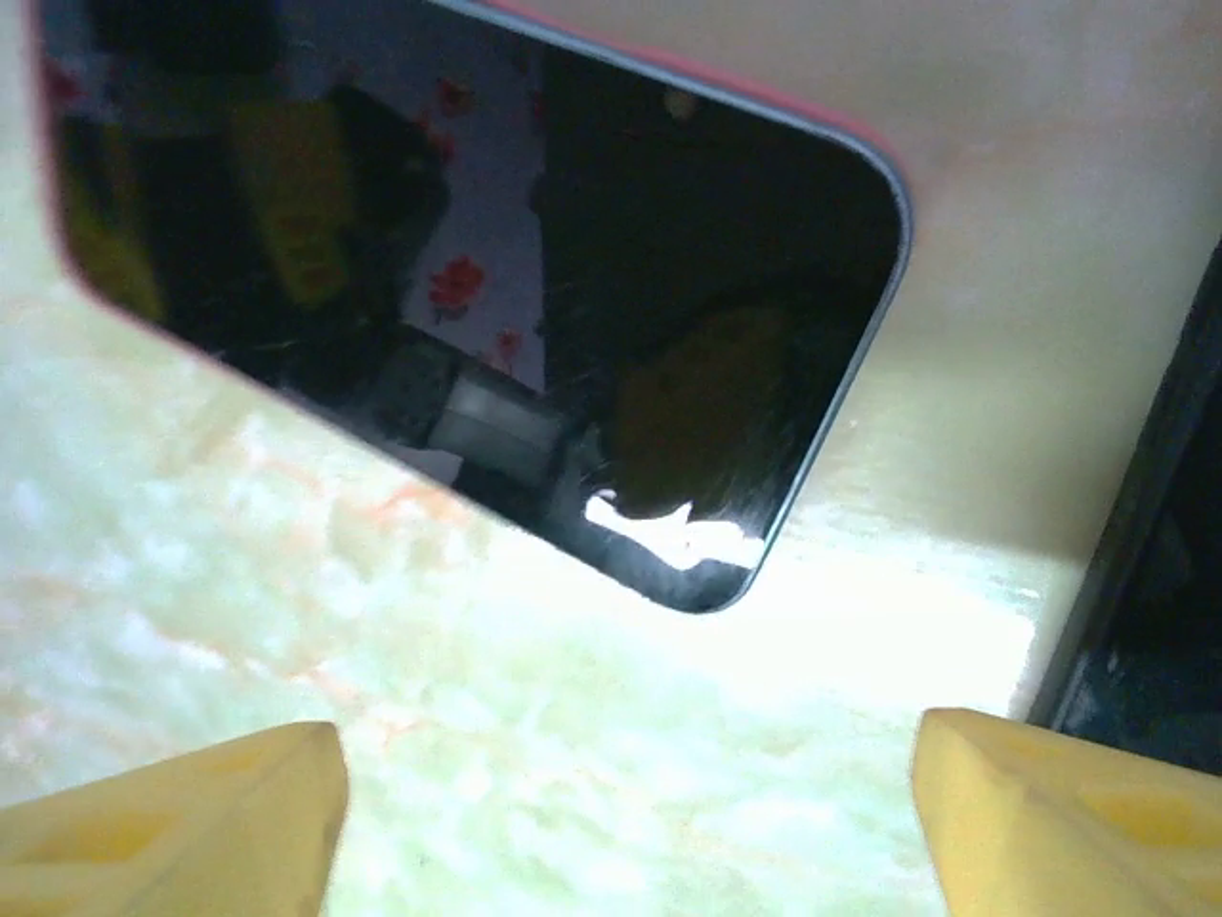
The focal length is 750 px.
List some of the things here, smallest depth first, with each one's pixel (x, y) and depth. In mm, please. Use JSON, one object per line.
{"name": "black smartphone", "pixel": [1135, 667], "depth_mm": 102}
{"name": "black smartphone", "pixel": [621, 310], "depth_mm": 113}

